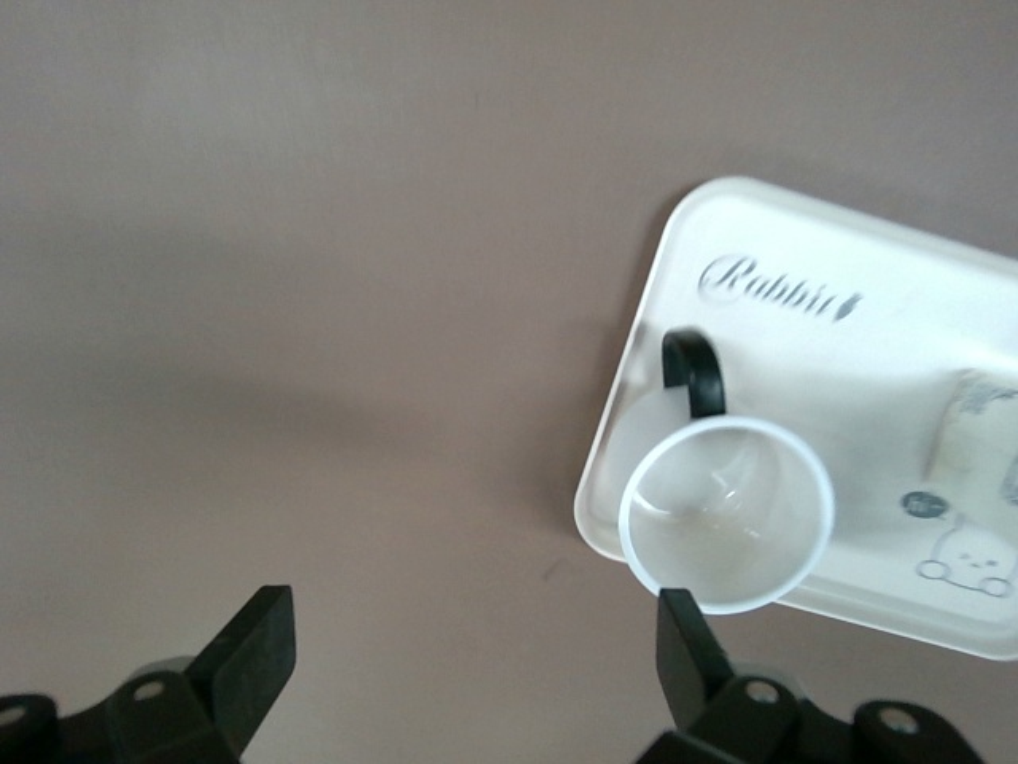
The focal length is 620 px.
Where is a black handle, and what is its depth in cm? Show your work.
Position in the image: (687, 354)
Edges: (686, 330), (697, 418)
Size in pixels = sqrt((697 - 686)^2 + (418 - 330)^2) = 89 px
Actual size: about 4.1 cm
Distance = focal length * actual size / size in pixels = 620 * 4.1 / 89 = 28.6 cm
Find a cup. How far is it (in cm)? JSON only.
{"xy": [726, 502], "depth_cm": 36.2}
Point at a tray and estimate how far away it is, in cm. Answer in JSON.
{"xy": [847, 319], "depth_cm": 33.5}
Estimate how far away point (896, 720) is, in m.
0.09
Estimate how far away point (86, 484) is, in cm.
37.3
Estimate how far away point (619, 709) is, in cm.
40.4
